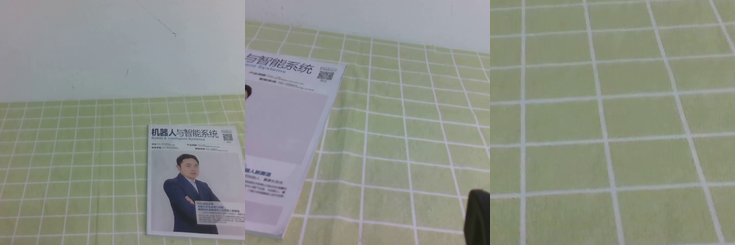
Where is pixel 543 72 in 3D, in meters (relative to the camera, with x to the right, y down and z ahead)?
(-0.049, -0.035, 0.436)

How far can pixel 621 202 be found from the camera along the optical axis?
0.34m

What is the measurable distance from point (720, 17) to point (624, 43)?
84mm

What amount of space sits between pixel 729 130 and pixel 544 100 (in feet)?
0.39

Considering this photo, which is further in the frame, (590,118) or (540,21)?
(540,21)

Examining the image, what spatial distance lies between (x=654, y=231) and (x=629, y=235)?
1.3cm

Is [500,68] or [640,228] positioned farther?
[500,68]

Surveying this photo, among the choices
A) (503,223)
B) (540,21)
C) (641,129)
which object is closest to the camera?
(503,223)

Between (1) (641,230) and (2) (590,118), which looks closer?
(1) (641,230)

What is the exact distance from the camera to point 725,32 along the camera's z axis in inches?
18.95

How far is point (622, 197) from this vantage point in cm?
34.5

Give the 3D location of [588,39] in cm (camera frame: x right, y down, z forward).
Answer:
(-1.8, -6.3, 47.1)

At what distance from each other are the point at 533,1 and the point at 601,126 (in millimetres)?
171

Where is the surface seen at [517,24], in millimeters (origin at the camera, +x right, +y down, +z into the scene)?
(-75, -78, 486)

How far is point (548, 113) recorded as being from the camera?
400 mm

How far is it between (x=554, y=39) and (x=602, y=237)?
0.642ft

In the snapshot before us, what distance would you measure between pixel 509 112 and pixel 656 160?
0.335 feet

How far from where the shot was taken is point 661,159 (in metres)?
0.37

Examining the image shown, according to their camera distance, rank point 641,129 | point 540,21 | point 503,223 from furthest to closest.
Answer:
1. point 540,21
2. point 641,129
3. point 503,223

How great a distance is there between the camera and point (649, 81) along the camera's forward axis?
430mm

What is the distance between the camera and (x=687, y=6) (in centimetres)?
51.1

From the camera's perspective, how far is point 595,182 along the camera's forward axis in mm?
353

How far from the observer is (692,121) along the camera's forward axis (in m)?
0.40
